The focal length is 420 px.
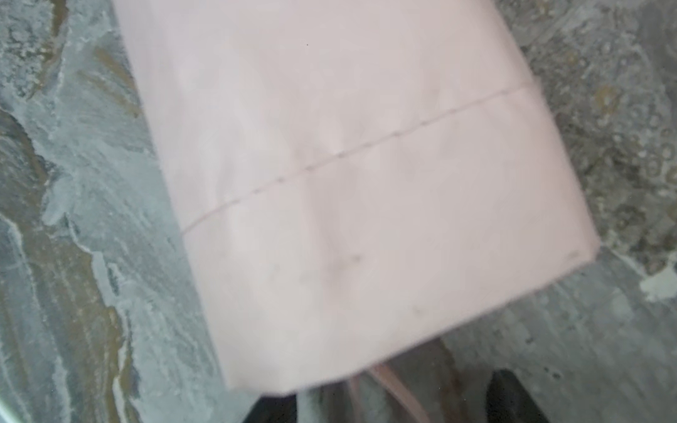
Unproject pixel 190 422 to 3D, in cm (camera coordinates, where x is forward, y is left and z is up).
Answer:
(12.7, 3.8, -5.2)

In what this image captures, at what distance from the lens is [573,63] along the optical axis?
0.286 feet

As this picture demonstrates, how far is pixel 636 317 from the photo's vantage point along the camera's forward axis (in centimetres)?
8.8

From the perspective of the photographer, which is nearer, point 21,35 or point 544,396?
point 544,396

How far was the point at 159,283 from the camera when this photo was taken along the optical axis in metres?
0.127

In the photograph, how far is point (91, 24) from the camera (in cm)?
12.8

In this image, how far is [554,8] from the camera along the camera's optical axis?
3.43 inches

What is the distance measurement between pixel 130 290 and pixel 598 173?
4.96 inches

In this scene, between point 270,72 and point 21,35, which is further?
point 21,35

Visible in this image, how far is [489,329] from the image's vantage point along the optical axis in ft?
0.324

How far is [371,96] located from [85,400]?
12.4cm

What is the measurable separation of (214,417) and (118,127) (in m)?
0.079

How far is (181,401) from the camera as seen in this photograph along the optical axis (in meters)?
0.128

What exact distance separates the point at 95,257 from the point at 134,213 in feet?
0.057

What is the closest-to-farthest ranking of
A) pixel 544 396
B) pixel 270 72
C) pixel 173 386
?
pixel 270 72 → pixel 544 396 → pixel 173 386

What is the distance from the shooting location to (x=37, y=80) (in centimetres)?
13.6

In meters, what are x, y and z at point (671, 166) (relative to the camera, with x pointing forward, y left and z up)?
(0.083, -0.073, 0.009)

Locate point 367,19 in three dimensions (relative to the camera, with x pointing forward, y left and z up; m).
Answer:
(0.068, -0.005, 0.031)

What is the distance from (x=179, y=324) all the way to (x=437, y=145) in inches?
3.63

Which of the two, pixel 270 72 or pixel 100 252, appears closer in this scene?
pixel 270 72

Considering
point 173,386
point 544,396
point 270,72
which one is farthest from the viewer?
point 173,386

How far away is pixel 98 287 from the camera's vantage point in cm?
13.4

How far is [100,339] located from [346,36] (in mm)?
112
